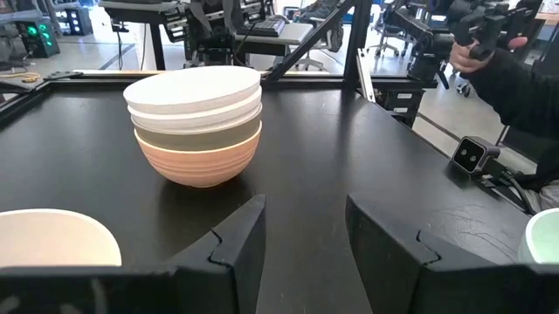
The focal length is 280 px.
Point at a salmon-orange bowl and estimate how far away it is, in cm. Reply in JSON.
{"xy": [201, 168], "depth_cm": 31.2}
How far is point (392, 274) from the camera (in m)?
0.07
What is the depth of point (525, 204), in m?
0.36
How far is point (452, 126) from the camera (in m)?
2.87
